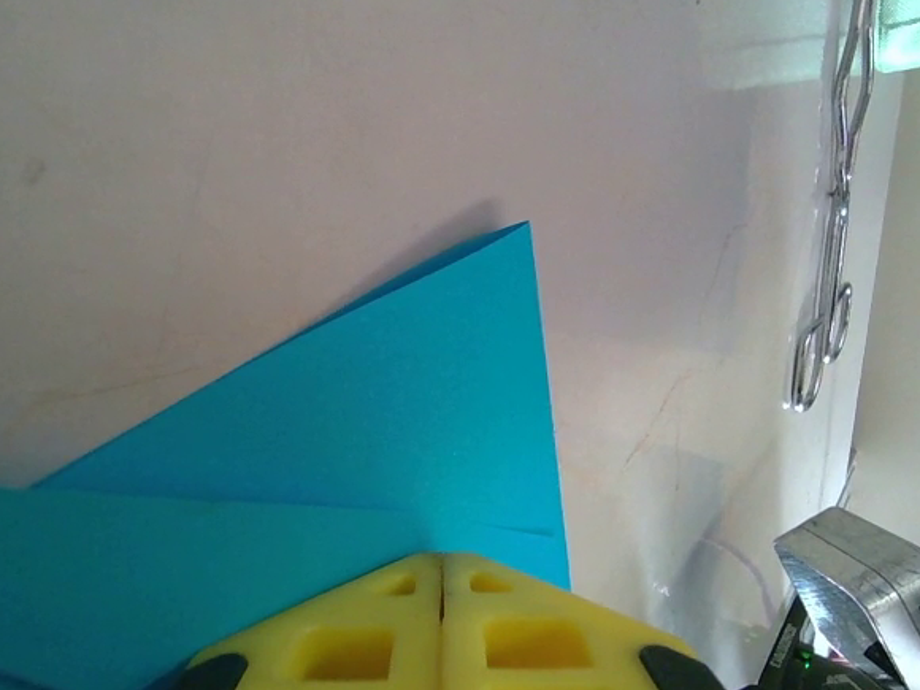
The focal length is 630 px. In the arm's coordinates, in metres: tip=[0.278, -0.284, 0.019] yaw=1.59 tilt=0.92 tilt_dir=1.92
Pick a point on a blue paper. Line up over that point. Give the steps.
Blue paper: at (80, 595)
Spot straight below the gripper: (415, 572)
Offset right in the picture ≈ -0.047 m
Offset up in the picture ≈ 0.020 m (as if seen from straight overhead; perspective puts the point's pixel below the landing spot)
Picture right, in the arm's axes = (cos(yaw), sin(yaw)) = (cos(1.59), sin(1.59)) = (-0.019, 1.000)
Picture up, in the arm's axes = (-sin(yaw), cos(yaw)) = (-1.000, -0.019)
Move = offset right * picture right + offset up * picture up = -0.047 * (-0.019, 1.000) + 0.020 * (-1.000, -0.019) = (-0.019, -0.047) m
New position = tip + move = (0.278, -0.284) + (-0.019, -0.047) = (0.259, -0.331) m
Length of the move = sqrt((-0.019)^2 + (-0.047)^2) = 0.051 m
Lined up to begin with (within 0.02 m)? 0.051 >= 0.02, so no
